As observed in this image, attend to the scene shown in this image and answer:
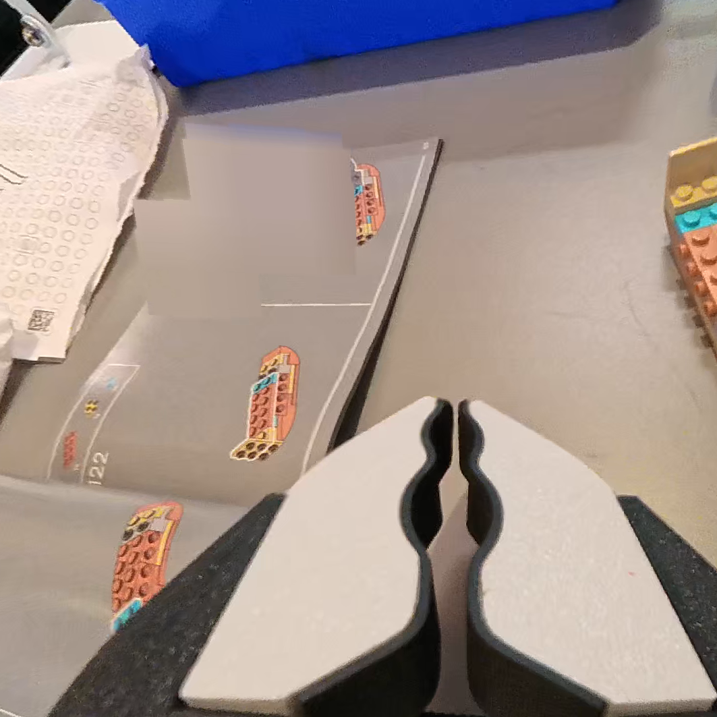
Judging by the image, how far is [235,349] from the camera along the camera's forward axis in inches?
9.17

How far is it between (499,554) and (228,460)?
0.14 m

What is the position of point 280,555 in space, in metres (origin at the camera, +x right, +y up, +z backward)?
(-0.011, -0.030, -0.081)

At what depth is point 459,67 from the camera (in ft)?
0.95

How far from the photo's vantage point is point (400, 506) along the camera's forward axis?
0.290ft

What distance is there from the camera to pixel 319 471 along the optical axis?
0.10 metres

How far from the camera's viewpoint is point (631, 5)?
26.1 centimetres

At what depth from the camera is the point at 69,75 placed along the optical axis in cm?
39.7

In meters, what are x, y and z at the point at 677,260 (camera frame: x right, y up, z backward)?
(0.107, 0.032, -0.173)

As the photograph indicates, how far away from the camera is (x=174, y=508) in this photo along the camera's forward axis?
169mm

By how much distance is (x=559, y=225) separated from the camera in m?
0.21

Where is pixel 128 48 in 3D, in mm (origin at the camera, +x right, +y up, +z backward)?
(-148, 202, -449)

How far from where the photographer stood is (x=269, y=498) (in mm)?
95
